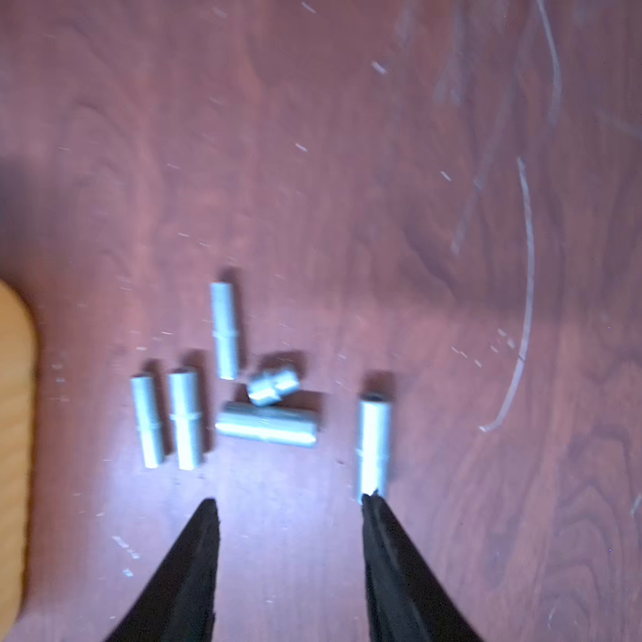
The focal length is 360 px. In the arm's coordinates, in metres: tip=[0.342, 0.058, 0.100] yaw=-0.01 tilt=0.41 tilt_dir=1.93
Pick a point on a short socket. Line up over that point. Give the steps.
Short socket: at (275, 384)
Going straight down, the gripper lands at: (327, 411)
Gap right in the image: about -0.023 m
Gap up in the image: about 0.015 m
Image right, in the arm's axes = (cos(yaw), sin(yaw)) = (cos(-0.01), sin(-0.01)) = (1.000, -0.010)
Image up, in the arm's axes = (-sin(yaw), cos(yaw)) = (0.010, 1.000)
Move = gap right * image right + gap up * image up = -0.023 * (1.000, -0.010) + 0.015 * (0.010, 1.000) = (-0.023, 0.015) m
Target = tip + move = (0.342, 0.058) + (-0.023, 0.015) = (0.319, 0.073) m
Length of the move = sqrt((-0.023)^2 + 0.015^2) = 0.027 m
Lined up already (within 0.02 m)? 0.027 >= 0.02, so no
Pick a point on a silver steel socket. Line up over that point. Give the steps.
Silver steel socket: at (250, 422)
Going straight down, the gripper lands at: (327, 411)
Gap right in the image: about -0.035 m
Gap up in the image: about -0.002 m
Image right, in the arm's axes = (cos(yaw), sin(yaw)) = (cos(-0.01), sin(-0.01)) = (1.000, -0.010)
Image up, in the arm's axes = (-sin(yaw), cos(yaw)) = (0.010, 1.000)
Move = gap right * image right + gap up * image up = -0.035 * (1.000, -0.010) + (-0.002) * (0.010, 1.000) = (-0.035, -0.002) m
Target = tip + move = (0.342, 0.058) + (-0.035, -0.002) = (0.307, 0.056) m
Length of the move = sqrt((-0.035)^2 + (-0.002)^2) = 0.035 m
Lined up already (within 0.02 m)? 0.035 >= 0.02, so no
